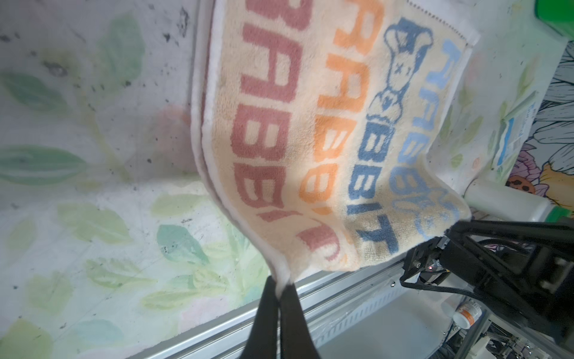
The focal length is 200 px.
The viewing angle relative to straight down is 37 deg.
